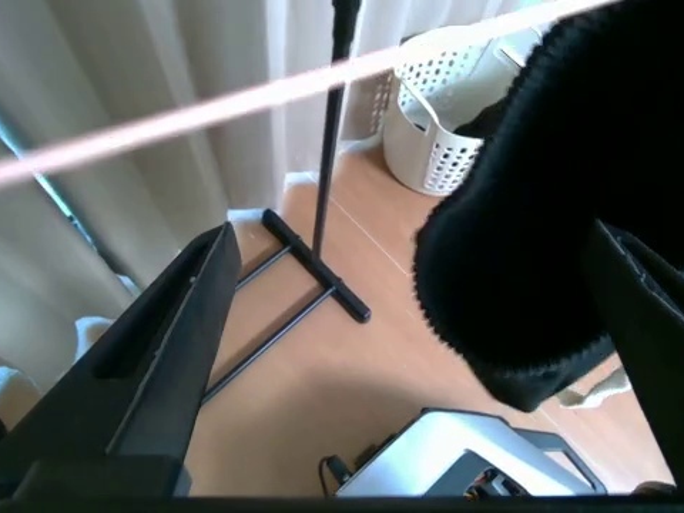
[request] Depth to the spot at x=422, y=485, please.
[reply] 0.822 meters or so.
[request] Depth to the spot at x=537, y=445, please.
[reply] 0.904 meters or so.
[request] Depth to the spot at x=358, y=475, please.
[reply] 0.831 meters or so.
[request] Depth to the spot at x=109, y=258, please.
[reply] 0.967 meters or so.
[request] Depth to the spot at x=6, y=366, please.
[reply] 1.078 meters or so.
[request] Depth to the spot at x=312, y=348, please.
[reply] 1.170 meters or so.
